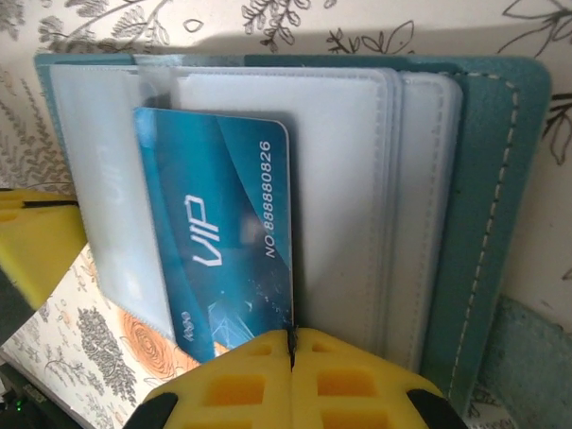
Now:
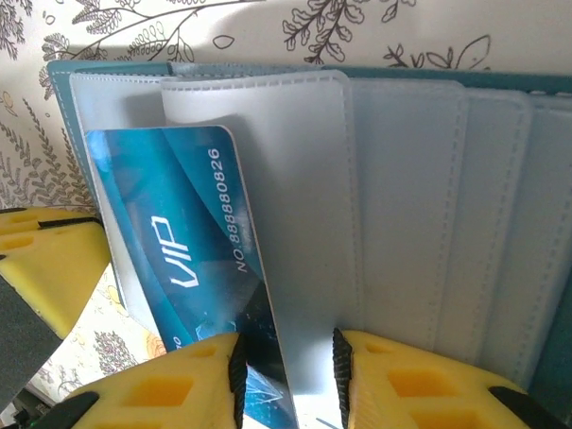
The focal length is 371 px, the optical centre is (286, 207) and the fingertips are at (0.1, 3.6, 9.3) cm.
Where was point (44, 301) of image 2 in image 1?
[22, 273]
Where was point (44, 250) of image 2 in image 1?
[26, 227]
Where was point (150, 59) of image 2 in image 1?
[132, 41]
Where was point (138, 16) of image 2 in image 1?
[121, 0]
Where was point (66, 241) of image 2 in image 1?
[47, 220]
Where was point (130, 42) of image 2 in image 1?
[114, 25]
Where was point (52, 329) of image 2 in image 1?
[26, 299]
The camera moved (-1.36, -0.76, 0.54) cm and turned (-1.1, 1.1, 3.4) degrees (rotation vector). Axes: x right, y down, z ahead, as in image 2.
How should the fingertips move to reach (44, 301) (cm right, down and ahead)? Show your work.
Match in image 1: (22, 273)
Lens distortion: small
Without the rotation = (22, 273) rotated by (1.1, -1.1, -3.4) degrees = (16, 282)
Disparity in x = 16 − 44 = -28 px
Pixels from centre = 16 − 286 = -270 px
Depth = (focal length × move right − pixels from centre × move ahead) ÷ disparity = (371 × (-1.36) − (-270) × 0.54) ÷ (-28) = (-504.56 − (-145.8)) ÷ (-28) = -358.76 ÷ (-28) = 12.8 cm
Right of the camera ≈ -8.5 cm
Down from the camera ≈ 3.3 cm
From the fingertips = (right, down, depth) − fingertips = (-8.5, 3.3, 12.8) − (0.1, 3.6, 9.3) = (-8.6, -0.3, 3.5) cm
Between the fingers? no
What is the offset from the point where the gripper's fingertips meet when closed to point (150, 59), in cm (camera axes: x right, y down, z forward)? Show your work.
Match in image 1: (132, 41)
Lens distortion: small
Without the rotation = (132, 41) rotated by (1.1, -1.1, -3.4) degrees = (112, 41)
Disparity in x = 112 − 150 = -38 px
Pixels from centre = 112 − 286 = -174 px
Depth = (focal length × move right − pixels from centre × move ahead) ÷ disparity = (371 × (-1.36) − (-174) × 0.54) ÷ (-38) = (-504.56 − (-93.96)) ÷ (-38) = -410.6 ÷ (-38) = 10.8 cm
Right of the camera = (x − centre x) × depth ÷ focal length = (150 − 286) × 10.8 ÷ 371 = -4.0 cm
Down from the camera = (y − centre y) × depth ÷ focal length = (59 − 207) × 10.8 ÷ 371 = -4.3 cm
From the fingertips = (right, down, depth) − fingertips = (-4.0, -4.3, 10.8) − (0.1, 3.6, 9.3) = (-4.1, -7.9, 1.5) cm
Between the fingers? no
